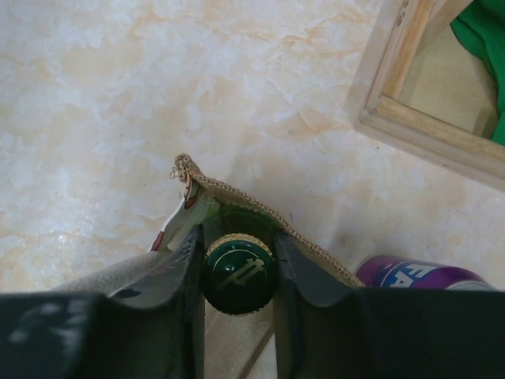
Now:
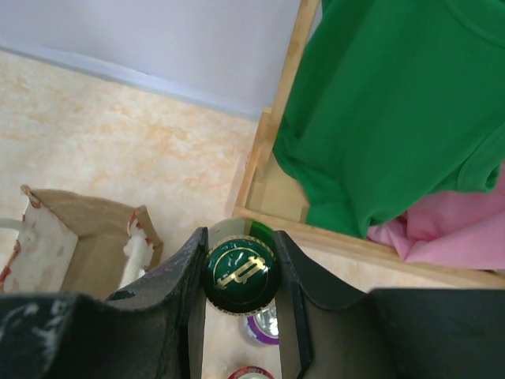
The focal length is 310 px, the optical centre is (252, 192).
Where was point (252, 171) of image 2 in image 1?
[418, 32]
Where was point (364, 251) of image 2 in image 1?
out of view
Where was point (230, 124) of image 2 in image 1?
out of view
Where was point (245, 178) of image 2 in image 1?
[405, 45]
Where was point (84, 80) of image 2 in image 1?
out of view
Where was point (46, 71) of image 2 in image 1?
out of view
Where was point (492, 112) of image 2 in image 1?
out of view
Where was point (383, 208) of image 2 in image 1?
out of view
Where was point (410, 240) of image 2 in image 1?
out of view
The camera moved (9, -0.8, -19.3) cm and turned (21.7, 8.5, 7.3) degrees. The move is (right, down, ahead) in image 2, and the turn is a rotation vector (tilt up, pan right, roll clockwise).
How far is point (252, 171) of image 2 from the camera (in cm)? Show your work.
Same point in image 1: (418, 32)
Lens distortion: small
Without the rotation = (418, 32) rotated by (-21.7, -8.5, -7.3) degrees = (337, 153)
Shift in x = 337 − 252 = 85 px
Pixels from centre = 337 − 252 = 85 px
Depth = (focal length × move right − pixels from centre × move ahead) / shift = (310 × 9 − 85 × (-19.3)) / 85 = (2790 − (-1640.5)) / 85 = 4430.5 / 85 = 52.1 cm
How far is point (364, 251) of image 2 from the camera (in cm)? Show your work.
Same point in image 1: out of view, so can't triangulate
Depth ≈ 48.1 cm
